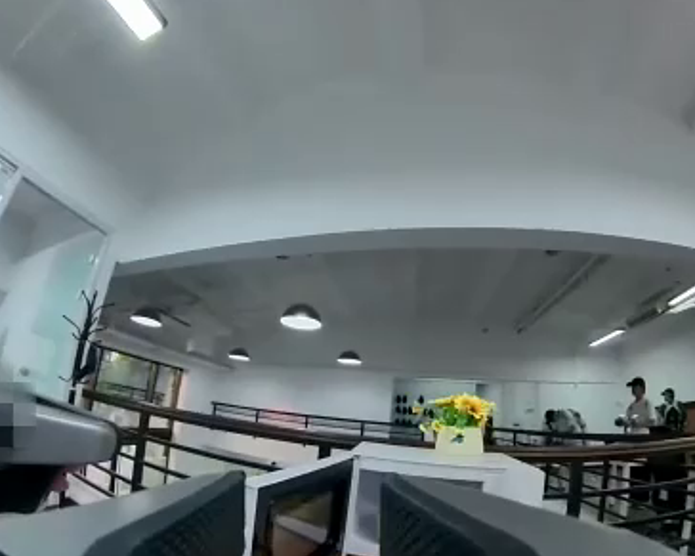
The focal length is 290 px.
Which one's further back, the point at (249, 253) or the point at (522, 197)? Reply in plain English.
From the camera's viewpoint, the farther of the point at (249, 253) and the point at (522, 197) is the point at (249, 253).

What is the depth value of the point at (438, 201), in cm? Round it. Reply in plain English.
The point at (438, 201) has a depth from the camera of 169 centimeters.

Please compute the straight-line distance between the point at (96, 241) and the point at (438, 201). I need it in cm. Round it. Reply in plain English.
Between the point at (96, 241) and the point at (438, 201), the distance is 268 centimeters.

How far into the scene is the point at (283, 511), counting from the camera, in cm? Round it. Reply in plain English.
The distance between the lens and the point at (283, 511) is 30 centimeters.

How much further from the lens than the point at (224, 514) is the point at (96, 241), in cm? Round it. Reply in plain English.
The additional distance from the camera to the point at (96, 241), beyond the point at (224, 514), is 195 centimeters.

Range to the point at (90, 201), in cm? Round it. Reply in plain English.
Looking through the camera, the point at (90, 201) is about 195 centimeters away.

